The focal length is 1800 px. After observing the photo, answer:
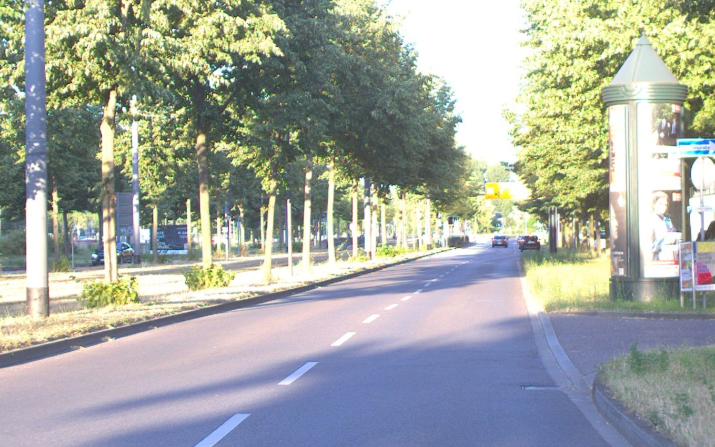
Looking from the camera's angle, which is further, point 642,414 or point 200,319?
point 200,319

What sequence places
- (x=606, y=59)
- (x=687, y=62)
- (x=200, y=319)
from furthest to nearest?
(x=606, y=59)
(x=687, y=62)
(x=200, y=319)

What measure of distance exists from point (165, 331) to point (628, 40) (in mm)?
15298

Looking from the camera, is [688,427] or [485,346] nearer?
[688,427]

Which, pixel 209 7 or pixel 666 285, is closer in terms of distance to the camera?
pixel 209 7

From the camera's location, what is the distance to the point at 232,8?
32.4 meters

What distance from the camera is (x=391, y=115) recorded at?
200 ft

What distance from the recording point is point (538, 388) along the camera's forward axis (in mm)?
18140

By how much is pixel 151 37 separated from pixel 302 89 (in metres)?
12.3

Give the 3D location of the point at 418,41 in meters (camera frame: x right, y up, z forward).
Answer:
(2.43, 7.19, 71.88)

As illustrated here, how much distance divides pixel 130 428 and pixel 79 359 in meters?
7.24

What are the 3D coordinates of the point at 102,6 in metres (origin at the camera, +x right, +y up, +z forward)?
(-4.36, 3.70, 30.92)

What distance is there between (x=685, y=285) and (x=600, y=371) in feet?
54.0

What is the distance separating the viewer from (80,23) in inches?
1223

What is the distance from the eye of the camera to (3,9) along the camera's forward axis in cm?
2204

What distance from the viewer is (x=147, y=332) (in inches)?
1044

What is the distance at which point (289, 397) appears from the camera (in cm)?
1674

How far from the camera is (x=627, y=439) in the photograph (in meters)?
13.4

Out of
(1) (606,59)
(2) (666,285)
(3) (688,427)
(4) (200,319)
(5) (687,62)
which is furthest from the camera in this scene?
(1) (606,59)

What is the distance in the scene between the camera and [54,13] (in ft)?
87.6

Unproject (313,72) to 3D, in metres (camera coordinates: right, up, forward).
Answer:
(-1.06, 3.65, 44.03)

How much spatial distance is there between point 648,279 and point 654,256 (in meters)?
0.49

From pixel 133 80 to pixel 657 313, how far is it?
32.3 feet
